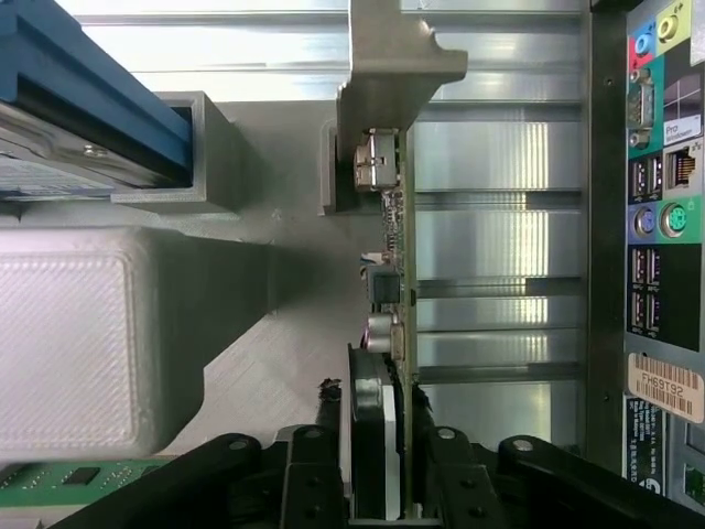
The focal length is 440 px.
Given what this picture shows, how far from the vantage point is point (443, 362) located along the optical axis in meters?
0.20

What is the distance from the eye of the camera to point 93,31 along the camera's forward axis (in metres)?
0.19

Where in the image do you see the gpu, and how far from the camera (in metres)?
[399,277], 0.120 metres

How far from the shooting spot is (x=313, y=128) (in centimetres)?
18.8

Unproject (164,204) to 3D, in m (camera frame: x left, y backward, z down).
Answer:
(0.067, -0.156, -0.023)

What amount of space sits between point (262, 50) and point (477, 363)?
17.2 centimetres

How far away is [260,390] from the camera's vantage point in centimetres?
19.1

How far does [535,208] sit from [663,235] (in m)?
0.05

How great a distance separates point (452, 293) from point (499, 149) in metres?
0.07

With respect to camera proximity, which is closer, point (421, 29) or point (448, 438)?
point (421, 29)

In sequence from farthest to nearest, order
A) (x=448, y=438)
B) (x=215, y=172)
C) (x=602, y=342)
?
(x=602, y=342), (x=215, y=172), (x=448, y=438)

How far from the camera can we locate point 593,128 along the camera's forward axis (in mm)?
179

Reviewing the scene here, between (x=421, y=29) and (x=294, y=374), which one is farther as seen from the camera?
(x=294, y=374)

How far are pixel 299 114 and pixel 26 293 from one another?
0.16 meters

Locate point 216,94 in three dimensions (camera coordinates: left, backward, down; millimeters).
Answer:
(60, -192, -78)

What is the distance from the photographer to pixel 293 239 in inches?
7.45

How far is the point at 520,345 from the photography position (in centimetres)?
19.9

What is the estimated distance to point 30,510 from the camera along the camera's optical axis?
163mm
